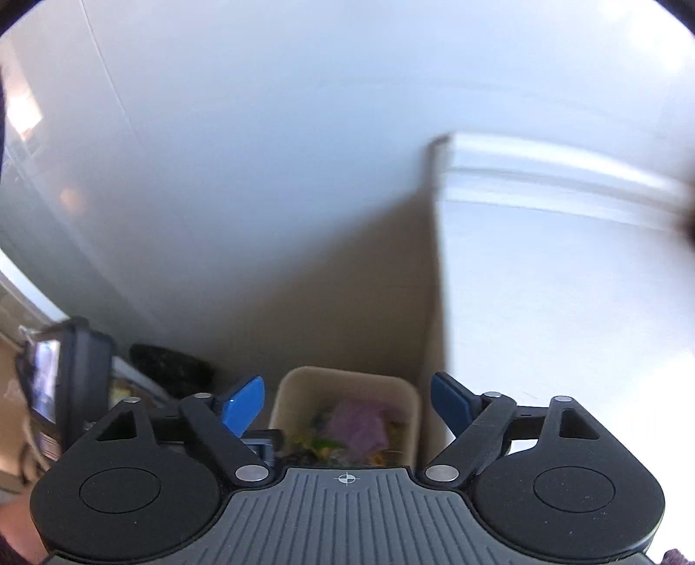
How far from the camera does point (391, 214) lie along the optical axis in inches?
15.36

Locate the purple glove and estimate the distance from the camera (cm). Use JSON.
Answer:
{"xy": [356, 423], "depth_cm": 54.4}

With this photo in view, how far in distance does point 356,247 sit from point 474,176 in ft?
0.671

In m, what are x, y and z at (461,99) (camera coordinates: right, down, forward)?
(0.104, -0.195, 0.252)

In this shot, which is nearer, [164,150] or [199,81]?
[199,81]

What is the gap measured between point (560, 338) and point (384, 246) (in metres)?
0.289

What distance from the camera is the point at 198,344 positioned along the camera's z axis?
84.5 centimetres

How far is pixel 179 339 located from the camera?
835 mm

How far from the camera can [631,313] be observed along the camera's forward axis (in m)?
0.189

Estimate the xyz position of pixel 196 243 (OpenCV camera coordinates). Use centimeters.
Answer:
(-25.7, -10.2, 48.7)

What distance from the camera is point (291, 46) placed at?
22.7 centimetres

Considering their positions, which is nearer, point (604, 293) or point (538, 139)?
point (604, 293)

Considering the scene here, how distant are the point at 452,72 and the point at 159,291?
0.686 meters

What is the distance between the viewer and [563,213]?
0.827 ft

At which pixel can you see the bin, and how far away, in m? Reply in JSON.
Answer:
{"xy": [296, 391], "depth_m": 0.556}

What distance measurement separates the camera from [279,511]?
0.047 meters

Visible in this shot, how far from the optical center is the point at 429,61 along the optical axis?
0.741 ft

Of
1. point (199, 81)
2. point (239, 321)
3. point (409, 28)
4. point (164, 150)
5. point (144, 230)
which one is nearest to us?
point (409, 28)

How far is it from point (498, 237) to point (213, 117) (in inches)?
12.61
